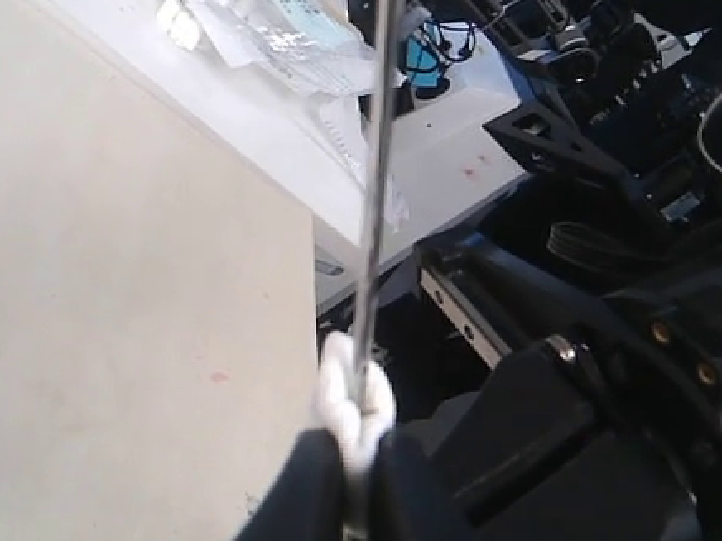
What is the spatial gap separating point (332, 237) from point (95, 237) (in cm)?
28.6

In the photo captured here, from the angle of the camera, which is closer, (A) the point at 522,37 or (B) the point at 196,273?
(B) the point at 196,273

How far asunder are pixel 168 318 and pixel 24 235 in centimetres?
9.3

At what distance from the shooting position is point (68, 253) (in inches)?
17.63

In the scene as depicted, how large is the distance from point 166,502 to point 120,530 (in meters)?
0.033

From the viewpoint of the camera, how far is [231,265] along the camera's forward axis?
0.564 meters

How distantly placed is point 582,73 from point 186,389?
3.542 feet

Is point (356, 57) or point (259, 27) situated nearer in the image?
point (259, 27)

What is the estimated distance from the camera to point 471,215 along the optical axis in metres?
1.697

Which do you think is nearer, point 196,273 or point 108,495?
point 108,495

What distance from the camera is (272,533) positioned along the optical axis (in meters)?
0.087

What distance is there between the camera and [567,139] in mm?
1539

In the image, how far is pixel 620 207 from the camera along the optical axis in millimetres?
1534

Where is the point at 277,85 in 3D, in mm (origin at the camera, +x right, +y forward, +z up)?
(-83, 806, 184)

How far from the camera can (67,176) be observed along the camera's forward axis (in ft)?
1.595

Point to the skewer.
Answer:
[381, 128]

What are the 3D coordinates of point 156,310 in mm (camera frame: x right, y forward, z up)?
(-120, 475, -23)

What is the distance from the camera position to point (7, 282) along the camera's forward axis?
15.88 inches
